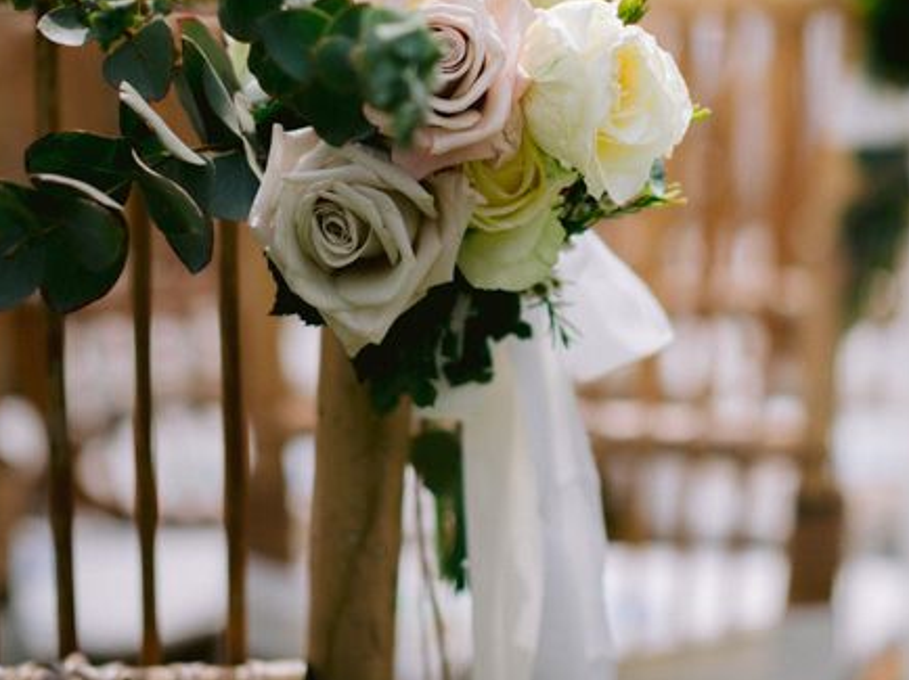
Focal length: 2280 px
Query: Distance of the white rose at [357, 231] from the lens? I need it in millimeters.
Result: 799 mm
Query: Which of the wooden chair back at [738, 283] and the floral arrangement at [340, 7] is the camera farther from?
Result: The wooden chair back
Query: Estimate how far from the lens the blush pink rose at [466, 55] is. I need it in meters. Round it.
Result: 0.79 m
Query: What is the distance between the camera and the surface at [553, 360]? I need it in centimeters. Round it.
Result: 95 cm
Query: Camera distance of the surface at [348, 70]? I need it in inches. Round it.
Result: 30 in
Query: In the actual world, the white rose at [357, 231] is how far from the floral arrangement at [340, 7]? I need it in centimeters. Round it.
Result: 8 cm
